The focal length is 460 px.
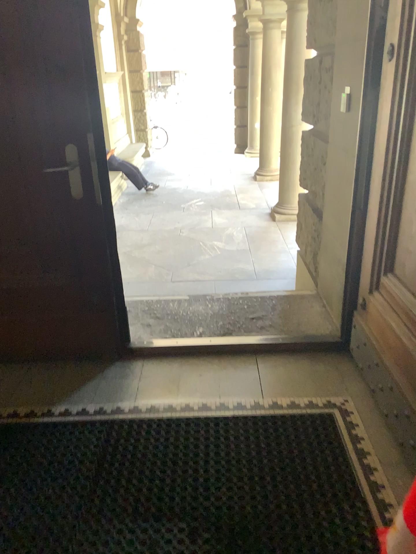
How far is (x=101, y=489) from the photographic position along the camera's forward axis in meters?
1.73

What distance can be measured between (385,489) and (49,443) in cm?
135

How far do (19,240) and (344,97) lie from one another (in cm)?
176

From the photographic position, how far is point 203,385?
2277 mm

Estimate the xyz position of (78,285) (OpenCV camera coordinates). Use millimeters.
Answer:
(-634, 72, 2262)

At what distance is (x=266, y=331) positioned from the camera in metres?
2.63

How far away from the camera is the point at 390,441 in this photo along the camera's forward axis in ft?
6.11

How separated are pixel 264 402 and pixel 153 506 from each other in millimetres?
702

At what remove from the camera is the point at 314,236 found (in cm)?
337

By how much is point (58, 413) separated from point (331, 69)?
2.46 m

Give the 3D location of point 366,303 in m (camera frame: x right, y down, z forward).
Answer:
(0.73, 0.15, 2.12)

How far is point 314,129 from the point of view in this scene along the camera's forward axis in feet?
10.6

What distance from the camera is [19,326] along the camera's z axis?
7.70 feet

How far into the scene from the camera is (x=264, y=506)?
1624 millimetres

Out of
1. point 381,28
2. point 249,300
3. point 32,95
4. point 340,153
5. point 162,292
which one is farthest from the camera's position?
point 162,292

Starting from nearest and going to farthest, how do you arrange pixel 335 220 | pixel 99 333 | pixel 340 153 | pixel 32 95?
1. pixel 32 95
2. pixel 99 333
3. pixel 340 153
4. pixel 335 220

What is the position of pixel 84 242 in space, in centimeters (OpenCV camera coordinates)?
(-58, -13, 217)

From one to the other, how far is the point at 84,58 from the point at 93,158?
1.32 ft

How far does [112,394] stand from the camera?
7.37 feet

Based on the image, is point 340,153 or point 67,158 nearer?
point 67,158

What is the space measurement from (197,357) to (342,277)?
0.89 meters

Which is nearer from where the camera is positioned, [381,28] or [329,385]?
[381,28]
